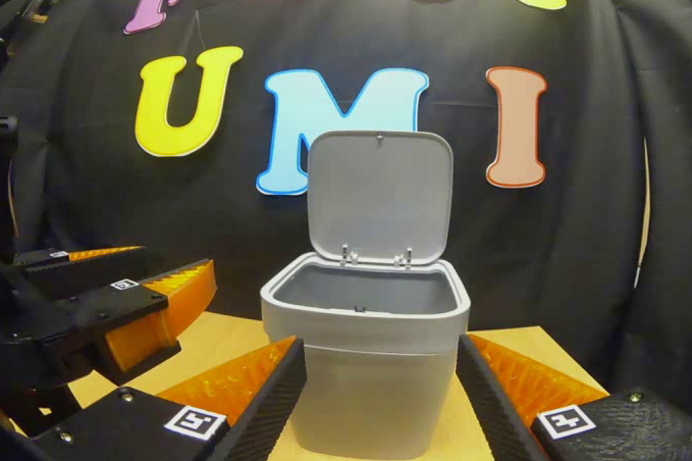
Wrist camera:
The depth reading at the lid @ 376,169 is 408 mm.
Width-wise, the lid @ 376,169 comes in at 187 mm.
